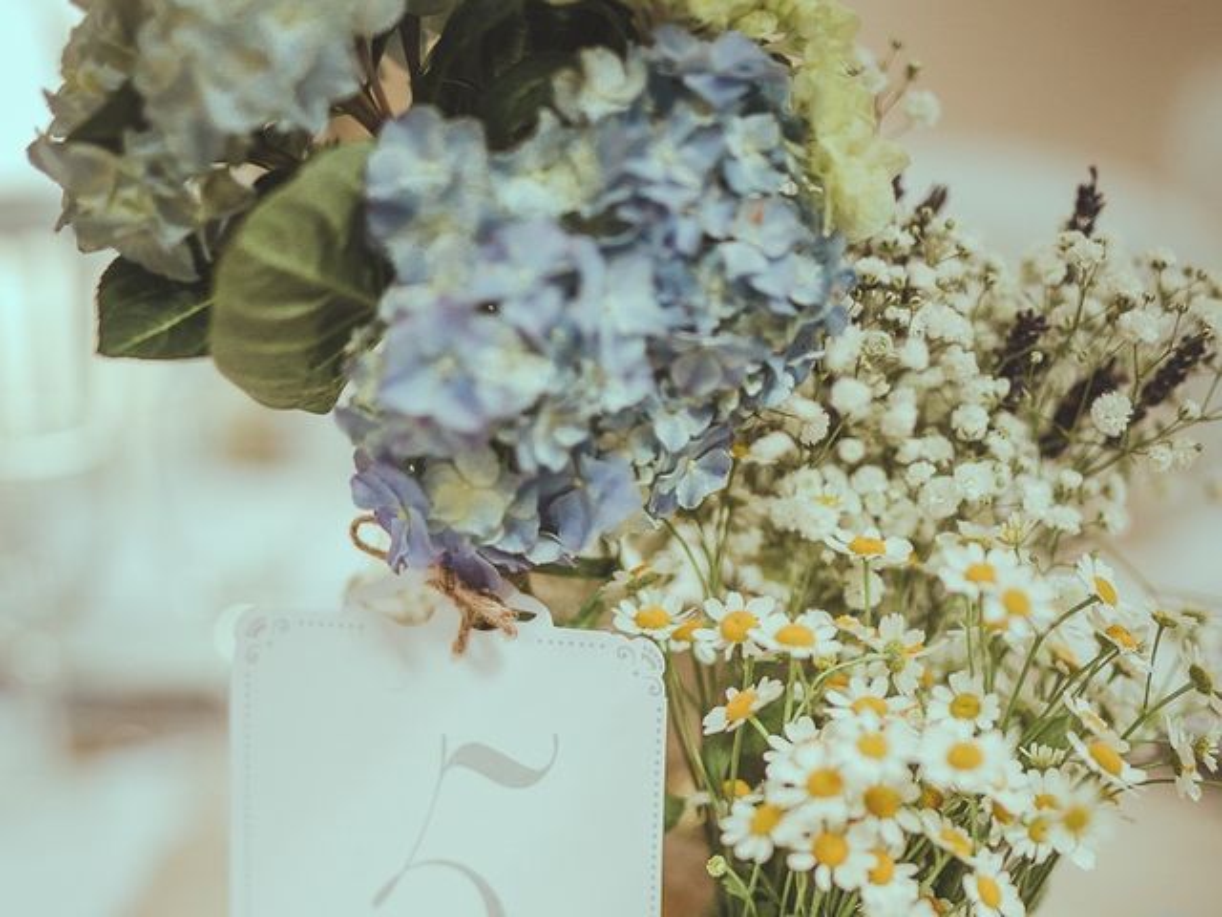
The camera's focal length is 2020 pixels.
point (583, 388) distance from the blue hydrangea flower at (585, 306) - 0.020 m
depth at the twine bow at (455, 591) - 0.531 m
the twine bow at (455, 591) to the green leaf at (298, 285) straight line - 0.102 m
